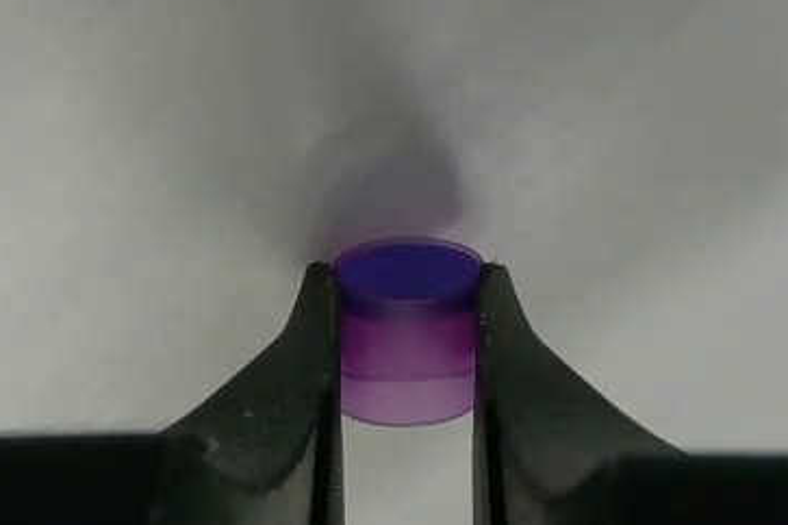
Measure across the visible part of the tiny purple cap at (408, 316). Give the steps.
Real size: about 3.1 cm
Edge pixels: (408, 239), (408, 424)
Size in the image = 424 - 239 = 185 px
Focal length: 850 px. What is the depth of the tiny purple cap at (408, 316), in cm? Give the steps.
Depth = focal length * real size / size in the image = 850 * 3.1 / 185 = 14.2 cm
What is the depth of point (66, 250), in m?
0.139
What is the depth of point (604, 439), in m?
0.077
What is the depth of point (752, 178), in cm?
17.0
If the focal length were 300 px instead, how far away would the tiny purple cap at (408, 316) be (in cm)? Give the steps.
Depth = focal length * real size / size in the image = 300 * 3.1 / 185 = 5.0 cm
